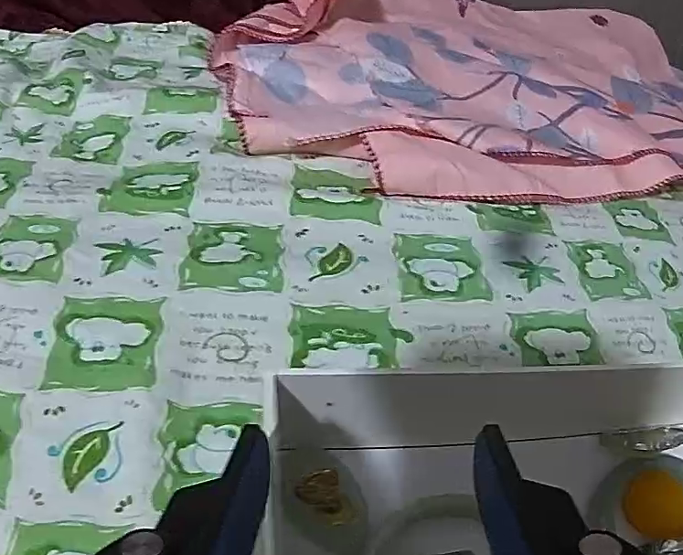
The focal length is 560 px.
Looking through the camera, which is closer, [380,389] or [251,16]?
[380,389]

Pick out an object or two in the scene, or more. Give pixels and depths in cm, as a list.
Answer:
- white open box (509, 395): 16.8 cm
- yellow stone pendant (660, 500): 16.6 cm
- pink floral scarf (491, 93): 36.7 cm

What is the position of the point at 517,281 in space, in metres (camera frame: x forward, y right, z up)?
(0.257, 0.083, -0.001)

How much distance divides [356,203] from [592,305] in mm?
126

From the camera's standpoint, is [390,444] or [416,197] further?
[416,197]

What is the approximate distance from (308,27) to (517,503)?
386mm

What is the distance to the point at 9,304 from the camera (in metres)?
0.202

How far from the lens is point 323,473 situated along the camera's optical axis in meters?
0.171

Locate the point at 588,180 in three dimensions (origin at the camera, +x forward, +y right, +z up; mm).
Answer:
(321, 151, 61)

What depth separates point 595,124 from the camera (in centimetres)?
35.0

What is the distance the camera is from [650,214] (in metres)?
0.322

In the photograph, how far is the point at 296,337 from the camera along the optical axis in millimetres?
215

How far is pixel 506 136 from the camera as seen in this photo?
0.996 feet

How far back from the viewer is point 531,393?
168mm

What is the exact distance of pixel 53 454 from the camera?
6.40 inches

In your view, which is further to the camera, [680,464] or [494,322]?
[494,322]

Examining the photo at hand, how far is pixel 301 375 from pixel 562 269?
17.2 centimetres

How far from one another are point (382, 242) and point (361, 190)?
0.124ft
